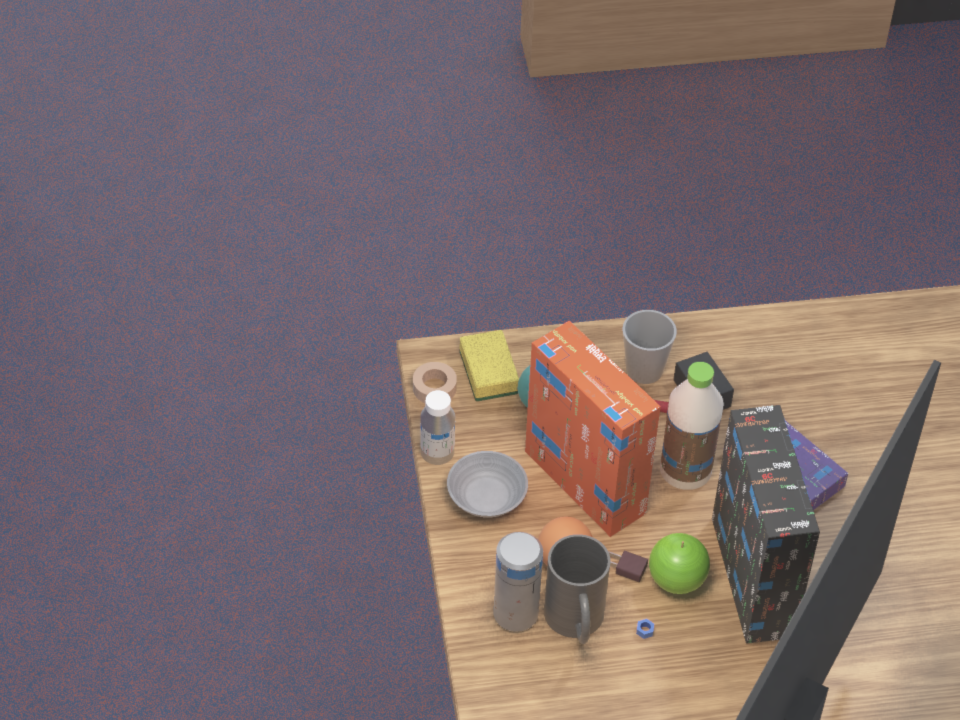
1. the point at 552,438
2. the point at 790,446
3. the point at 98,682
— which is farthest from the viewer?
the point at 98,682

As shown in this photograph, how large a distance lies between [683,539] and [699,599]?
8.0 cm

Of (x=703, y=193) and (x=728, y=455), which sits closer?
(x=728, y=455)

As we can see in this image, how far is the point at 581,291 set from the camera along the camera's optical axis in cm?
415.5

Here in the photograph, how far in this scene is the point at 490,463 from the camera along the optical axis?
2.691 m

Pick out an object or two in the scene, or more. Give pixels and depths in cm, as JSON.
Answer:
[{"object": "bottle", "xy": [437, 429], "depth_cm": 265.4}]

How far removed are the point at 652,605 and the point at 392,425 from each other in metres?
1.413

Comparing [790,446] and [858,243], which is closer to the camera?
[790,446]

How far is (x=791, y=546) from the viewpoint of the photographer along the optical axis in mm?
2406

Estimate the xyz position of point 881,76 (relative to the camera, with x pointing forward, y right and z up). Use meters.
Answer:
(4.563, 0.840, 0.593)

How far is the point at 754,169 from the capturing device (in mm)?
4377

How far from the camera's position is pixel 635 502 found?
2625 mm

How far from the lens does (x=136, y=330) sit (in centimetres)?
406.7

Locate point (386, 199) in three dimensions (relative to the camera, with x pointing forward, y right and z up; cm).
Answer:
(430.1, -18.4, 31.6)

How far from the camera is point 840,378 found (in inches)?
110.73

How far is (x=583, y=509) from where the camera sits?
2.666m

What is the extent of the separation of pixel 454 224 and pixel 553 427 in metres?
1.678

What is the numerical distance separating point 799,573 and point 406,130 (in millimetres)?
2160
